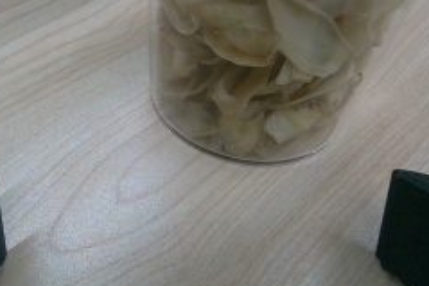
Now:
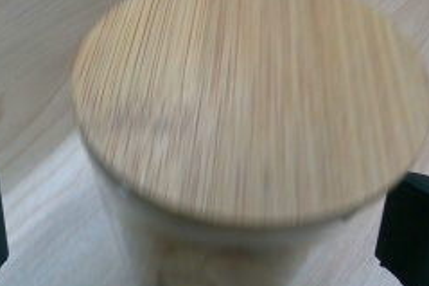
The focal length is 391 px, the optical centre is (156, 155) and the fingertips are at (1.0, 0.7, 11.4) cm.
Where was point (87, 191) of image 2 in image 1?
[119, 36]
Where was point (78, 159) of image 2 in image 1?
[112, 11]
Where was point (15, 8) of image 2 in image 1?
out of view
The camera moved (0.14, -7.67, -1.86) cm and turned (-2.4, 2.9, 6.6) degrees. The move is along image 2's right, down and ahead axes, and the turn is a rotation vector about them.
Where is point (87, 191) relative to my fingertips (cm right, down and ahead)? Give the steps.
Same point in image 1: (119, 36)
Lens distortion: small
Without the rotation = (119, 36) rotated by (2.4, -2.9, -6.6) degrees = (84, 23)
Disparity in y = 23 - 191 = -168 px
Pixels from centre = 23 - 155 = -132 px
Depth = (focal length · move down - pixels from centre · move ahead) / disparity = (391 · (-7.67) - (-132) · (-1.86)) / (-168) = (-2998.97 - 245.52) / (-168) = -3244.49 / (-168) = 19.3 cm
Right of the camera = (x - centre x) · depth / focal length = (87 - 156) · 19.3 / 391 = -3.4 cm
Down from the camera = (y - centre y) · depth / focal length = (191 - 155) · 19.3 / 391 = 1.8 cm
Offset = (right, down, depth) - fingertips = (-3.4, 1.8, 19.3) - (1.0, 0.7, 11.4) = (-4.4, 1.1, 7.9) cm
Would the fingertips close on that exact spot? no
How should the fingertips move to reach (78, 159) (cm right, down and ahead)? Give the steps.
Same point in image 1: (112, 11)
Lens distortion: small
Without the rotation = (112, 11) rotated by (2.4, -2.9, -6.6) degrees = (73, -2)
Disparity in y = -2 - 159 = -161 px
Pixels from centre = -2 - 155 = -157 px
Depth = (focal length · move down - pixels from centre · move ahead) / disparity = (391 · (-7.67) - (-157) · (-1.86)) / (-161) = (-2998.97 - 292.02) / (-161) = -3290.99 / (-161) = 20.4 cm
Right of the camera = (x - centre x) · depth / focal length = (78 - 156) · 20.4 / 391 = -4.1 cm
Down from the camera = (y - centre y) · depth / focal length = (159 - 155) · 20.4 / 391 = 0.2 cm
Offset = (right, down, depth) - fingertips = (-4.1, 0.2, 20.4) - (1.0, 0.7, 11.4) = (-5.1, -0.5, 9.0) cm
Would the fingertips close on that exact spot? no
